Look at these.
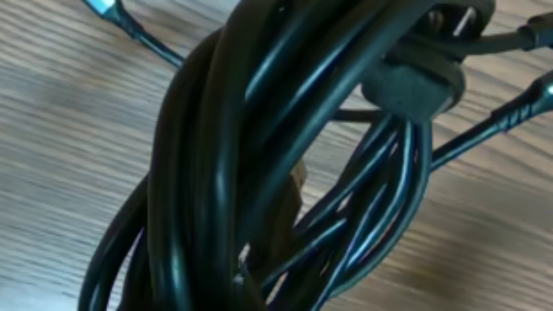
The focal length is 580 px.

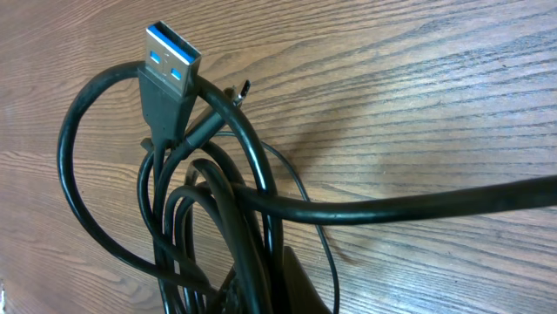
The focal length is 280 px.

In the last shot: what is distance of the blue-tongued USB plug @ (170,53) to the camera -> 9.6 centimeters
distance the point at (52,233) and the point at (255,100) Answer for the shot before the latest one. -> 18.4 centimeters
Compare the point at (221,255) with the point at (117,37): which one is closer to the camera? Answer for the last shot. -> the point at (221,255)
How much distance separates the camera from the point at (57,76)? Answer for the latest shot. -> 45.9 centimeters
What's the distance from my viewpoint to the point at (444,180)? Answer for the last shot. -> 19.3 centimeters
